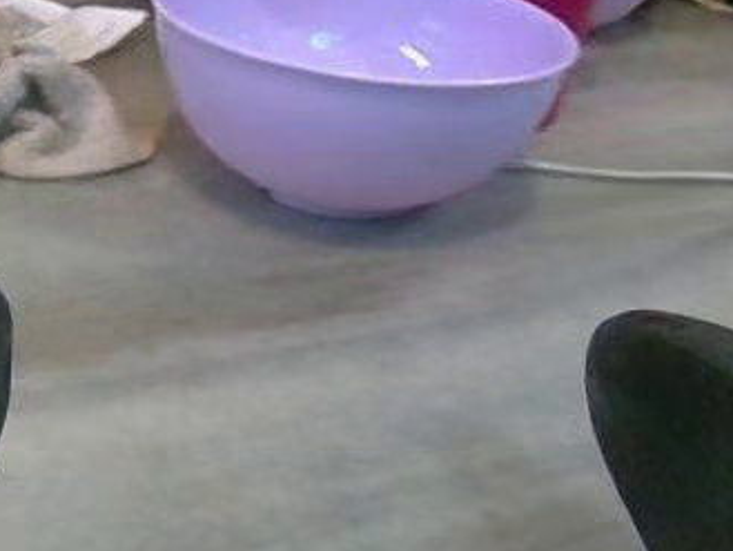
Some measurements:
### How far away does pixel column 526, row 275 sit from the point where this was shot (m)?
0.295

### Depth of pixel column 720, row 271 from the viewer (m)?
0.319

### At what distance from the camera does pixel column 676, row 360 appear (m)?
0.090

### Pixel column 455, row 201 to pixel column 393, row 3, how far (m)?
0.089

